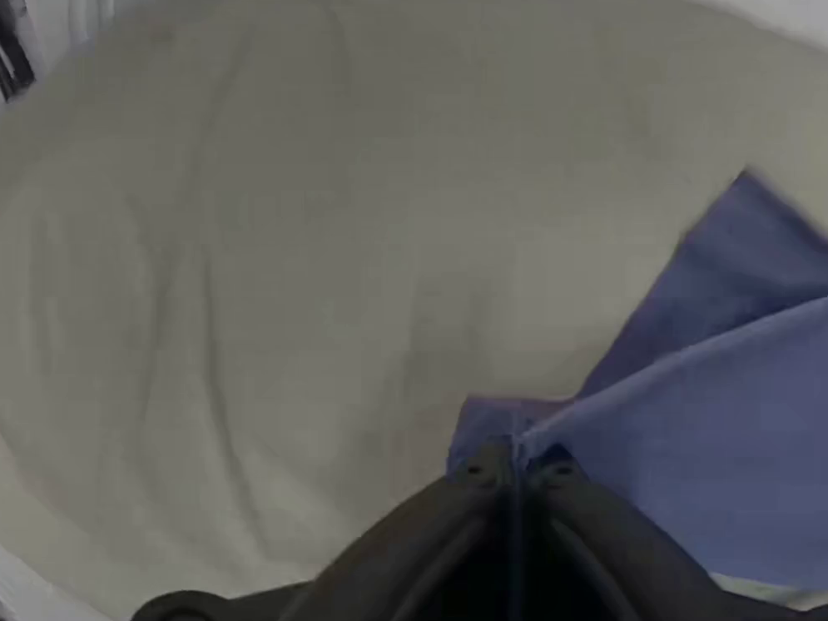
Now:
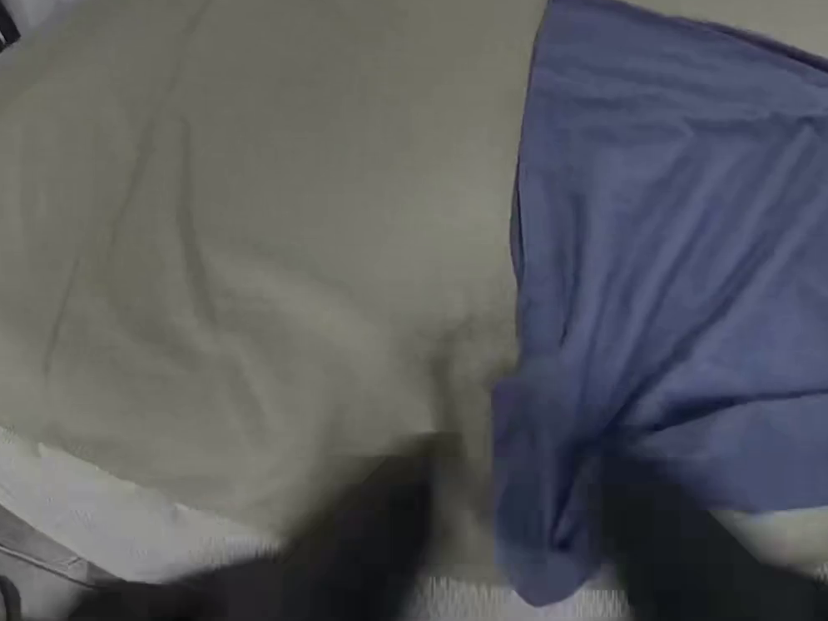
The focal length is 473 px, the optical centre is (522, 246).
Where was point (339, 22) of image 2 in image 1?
[376, 140]
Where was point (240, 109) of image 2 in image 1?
[271, 256]
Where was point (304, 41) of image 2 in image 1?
[338, 163]
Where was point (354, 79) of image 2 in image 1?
[397, 230]
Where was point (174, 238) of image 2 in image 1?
[213, 421]
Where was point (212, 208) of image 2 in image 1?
[252, 391]
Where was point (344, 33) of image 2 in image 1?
[382, 157]
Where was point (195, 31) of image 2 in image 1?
[217, 125]
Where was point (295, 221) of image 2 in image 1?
[345, 424]
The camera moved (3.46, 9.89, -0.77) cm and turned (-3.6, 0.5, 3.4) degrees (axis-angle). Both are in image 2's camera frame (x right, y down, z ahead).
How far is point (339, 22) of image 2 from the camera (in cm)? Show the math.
Match in image 1: (376, 140)
Lens distortion: too large to triangulate
Estimated depth ≈ 38.3 cm
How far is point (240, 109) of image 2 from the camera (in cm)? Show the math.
Match in image 1: (271, 256)
Lens distortion: too large to triangulate
Estimated depth ≈ 29.8 cm
